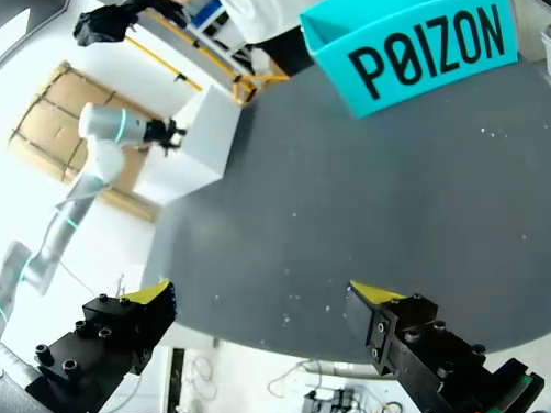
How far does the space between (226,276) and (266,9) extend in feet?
2.94

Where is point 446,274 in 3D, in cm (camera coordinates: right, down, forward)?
(19.7, 7.7, 20.5)

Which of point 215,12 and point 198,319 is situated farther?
point 215,12

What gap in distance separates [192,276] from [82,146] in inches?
52.87

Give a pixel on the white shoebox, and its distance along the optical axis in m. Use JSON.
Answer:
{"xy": [205, 131], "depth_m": 0.591}

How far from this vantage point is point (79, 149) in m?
1.08

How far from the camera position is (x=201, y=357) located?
134.6 centimetres

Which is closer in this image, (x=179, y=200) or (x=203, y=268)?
(x=203, y=268)

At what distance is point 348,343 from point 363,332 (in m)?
0.20

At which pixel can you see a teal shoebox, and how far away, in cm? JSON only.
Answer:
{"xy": [414, 42], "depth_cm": 23.3}

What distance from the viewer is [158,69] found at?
1.75 meters

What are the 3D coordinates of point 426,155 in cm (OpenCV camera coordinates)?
(21.8, -7.2, 27.7)

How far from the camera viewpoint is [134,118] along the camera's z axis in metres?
0.53

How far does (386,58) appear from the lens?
0.888 ft

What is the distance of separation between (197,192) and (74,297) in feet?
4.04

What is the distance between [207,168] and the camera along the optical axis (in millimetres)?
580

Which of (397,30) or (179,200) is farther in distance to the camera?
(179,200)

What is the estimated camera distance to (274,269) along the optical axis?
0.37 meters

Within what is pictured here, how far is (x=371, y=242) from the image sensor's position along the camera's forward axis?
0.944 feet
